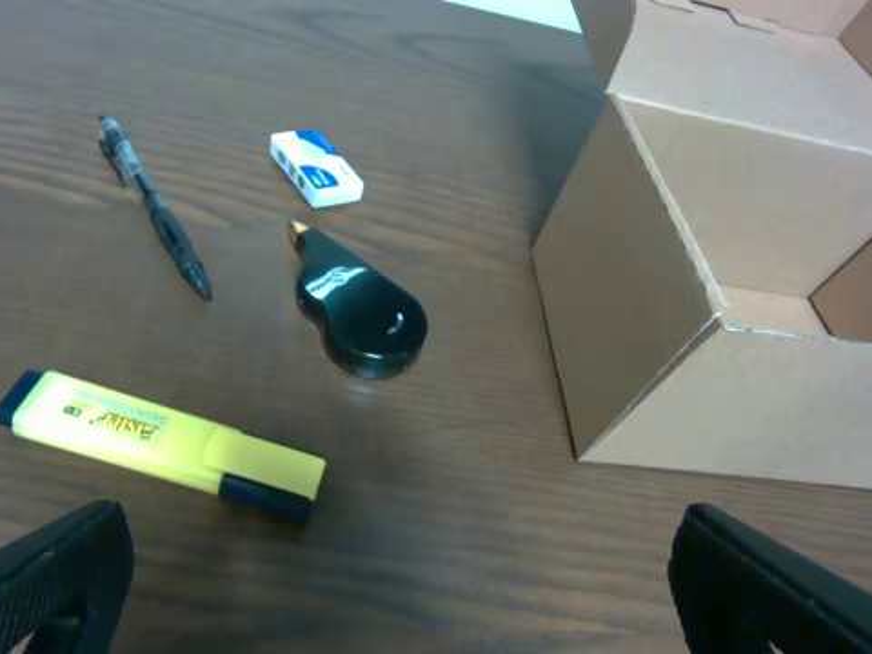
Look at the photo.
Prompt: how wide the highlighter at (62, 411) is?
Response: 2.3 cm

